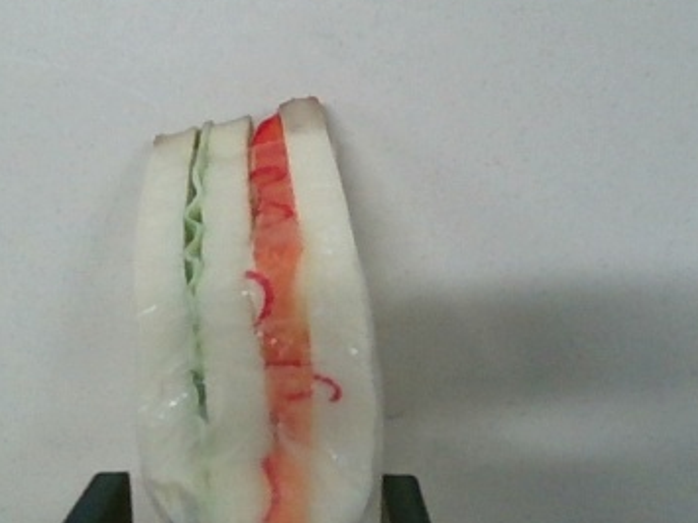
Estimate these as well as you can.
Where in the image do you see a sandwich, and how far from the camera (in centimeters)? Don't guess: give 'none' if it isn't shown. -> <256, 411>, 14.8 centimeters
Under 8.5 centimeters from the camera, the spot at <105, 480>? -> No.
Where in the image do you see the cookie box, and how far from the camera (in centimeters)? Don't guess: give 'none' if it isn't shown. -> none
